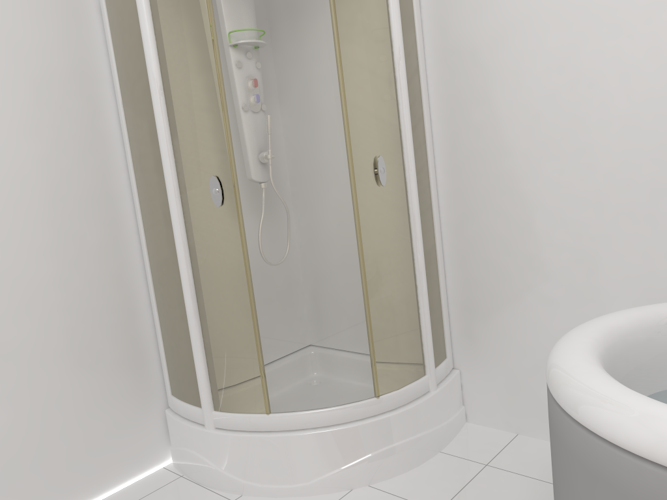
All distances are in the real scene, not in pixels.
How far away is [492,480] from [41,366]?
5.43 ft

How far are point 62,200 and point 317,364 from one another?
1463 mm

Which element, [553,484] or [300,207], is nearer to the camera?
[553,484]

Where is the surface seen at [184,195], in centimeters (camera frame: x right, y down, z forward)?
(-53, -19, 204)

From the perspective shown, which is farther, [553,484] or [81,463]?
[81,463]

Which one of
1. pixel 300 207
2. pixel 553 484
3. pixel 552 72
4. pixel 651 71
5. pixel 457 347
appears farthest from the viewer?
pixel 300 207

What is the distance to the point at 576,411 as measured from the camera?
1192 millimetres

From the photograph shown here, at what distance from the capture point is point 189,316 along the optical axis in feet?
6.92

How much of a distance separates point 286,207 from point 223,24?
0.81 m

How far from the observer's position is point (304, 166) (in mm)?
2830

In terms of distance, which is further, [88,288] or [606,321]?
[88,288]

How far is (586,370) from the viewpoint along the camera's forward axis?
1.27 meters

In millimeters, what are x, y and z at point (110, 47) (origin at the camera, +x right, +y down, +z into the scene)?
(-843, -766, 2182)

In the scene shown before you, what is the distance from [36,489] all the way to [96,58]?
5.24ft

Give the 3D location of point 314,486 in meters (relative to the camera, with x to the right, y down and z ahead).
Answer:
(-0.07, 0.85, 2.07)

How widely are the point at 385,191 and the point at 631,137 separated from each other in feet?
2.68

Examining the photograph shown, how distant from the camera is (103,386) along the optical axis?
7.34 feet

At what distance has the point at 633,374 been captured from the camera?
5.12ft

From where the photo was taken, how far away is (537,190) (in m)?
2.10

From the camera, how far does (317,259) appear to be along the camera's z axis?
2894mm

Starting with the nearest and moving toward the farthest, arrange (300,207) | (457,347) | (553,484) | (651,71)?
(553,484) → (651,71) → (457,347) → (300,207)

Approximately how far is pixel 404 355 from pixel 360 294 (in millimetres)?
616

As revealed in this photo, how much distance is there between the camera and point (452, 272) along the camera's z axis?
240 cm
